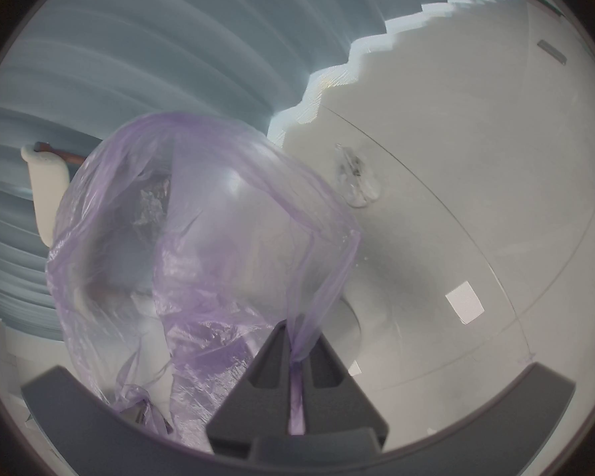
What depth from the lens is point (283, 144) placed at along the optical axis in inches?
19.30

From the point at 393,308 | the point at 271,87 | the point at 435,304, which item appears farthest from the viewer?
the point at 271,87

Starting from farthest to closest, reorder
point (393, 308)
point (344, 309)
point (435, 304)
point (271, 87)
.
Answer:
point (271, 87) → point (344, 309) → point (393, 308) → point (435, 304)

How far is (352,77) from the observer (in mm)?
366

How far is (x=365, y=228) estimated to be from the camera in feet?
1.01

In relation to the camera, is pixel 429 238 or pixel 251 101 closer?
pixel 429 238

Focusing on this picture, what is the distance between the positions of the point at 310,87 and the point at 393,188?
1.565 ft

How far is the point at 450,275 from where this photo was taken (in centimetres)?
20.8

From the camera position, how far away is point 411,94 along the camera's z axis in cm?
26.5

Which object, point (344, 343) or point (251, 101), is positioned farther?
point (251, 101)

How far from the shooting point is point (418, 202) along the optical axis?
0.837 feet

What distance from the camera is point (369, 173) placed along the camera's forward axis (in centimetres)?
28.2

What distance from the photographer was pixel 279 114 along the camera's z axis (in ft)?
1.77

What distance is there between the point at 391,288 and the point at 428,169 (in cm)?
21.9

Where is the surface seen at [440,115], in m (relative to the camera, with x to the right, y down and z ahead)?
(0.281, -0.239, 0.228)

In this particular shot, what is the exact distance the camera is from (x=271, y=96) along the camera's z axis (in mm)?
446

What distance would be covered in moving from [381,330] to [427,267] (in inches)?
5.16

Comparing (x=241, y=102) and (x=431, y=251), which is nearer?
(x=431, y=251)

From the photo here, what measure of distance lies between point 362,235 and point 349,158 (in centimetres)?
14.0

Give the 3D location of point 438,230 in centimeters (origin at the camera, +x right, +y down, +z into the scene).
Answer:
(22.8, -1.1, 23.1)

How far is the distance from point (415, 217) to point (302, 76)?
1.818 ft

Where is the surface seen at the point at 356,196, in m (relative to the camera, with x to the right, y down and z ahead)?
(0.106, -0.076, 0.298)

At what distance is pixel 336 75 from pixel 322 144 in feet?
0.91
